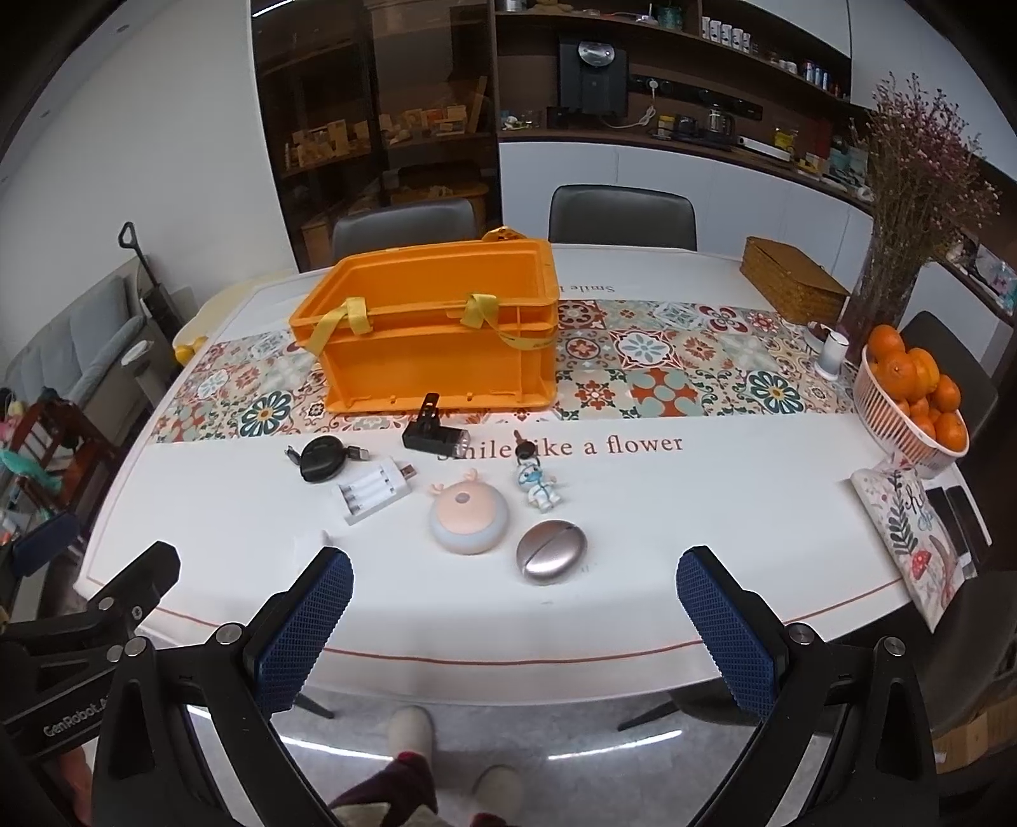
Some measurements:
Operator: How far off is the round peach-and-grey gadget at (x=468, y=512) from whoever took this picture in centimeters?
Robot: 33.6
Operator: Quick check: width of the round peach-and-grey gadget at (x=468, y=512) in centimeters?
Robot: 7.0
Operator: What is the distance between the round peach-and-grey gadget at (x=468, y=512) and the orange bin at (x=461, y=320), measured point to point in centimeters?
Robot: 18.7
